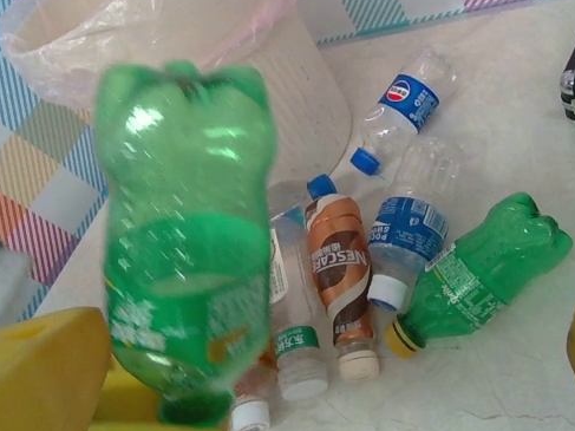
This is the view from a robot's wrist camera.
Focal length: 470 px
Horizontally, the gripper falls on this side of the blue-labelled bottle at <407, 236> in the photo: left
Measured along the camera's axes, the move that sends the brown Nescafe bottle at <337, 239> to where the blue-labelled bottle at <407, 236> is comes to 2.3 inches right, 0.3 inches up and 1.4 inches back.
